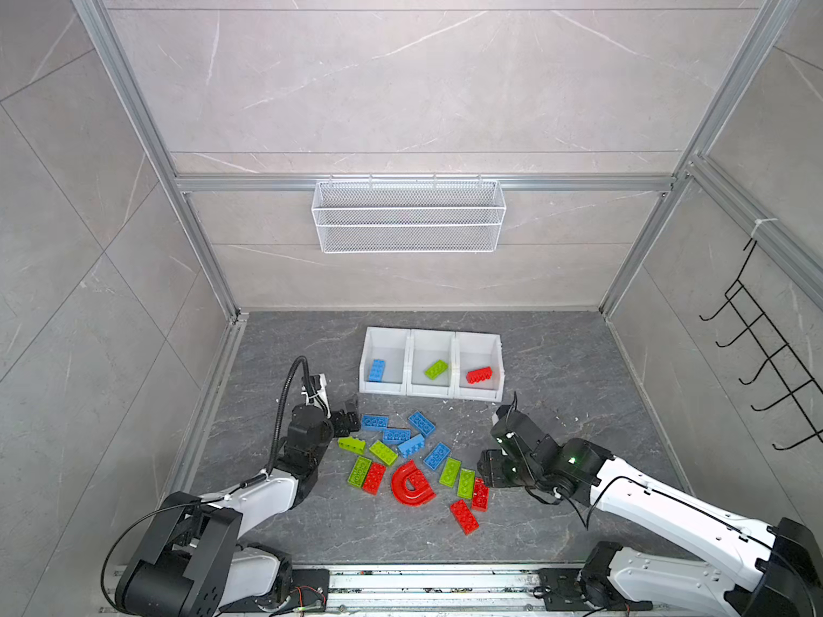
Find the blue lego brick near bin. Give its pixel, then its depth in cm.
(377, 370), 106.9 cm
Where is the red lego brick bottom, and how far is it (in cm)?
(468, 524), 81.2 cm
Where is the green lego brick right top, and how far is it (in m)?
(435, 371), 1.078 m
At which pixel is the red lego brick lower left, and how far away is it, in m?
(374, 477), 0.877 m
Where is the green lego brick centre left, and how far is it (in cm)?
(379, 449), 92.3 cm
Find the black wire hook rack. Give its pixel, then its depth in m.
(809, 407), 0.659 m
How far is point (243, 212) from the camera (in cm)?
101.2
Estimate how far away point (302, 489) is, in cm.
66.1
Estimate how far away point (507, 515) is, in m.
0.846
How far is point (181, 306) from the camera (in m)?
1.007
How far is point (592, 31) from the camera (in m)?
0.732
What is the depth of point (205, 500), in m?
0.484
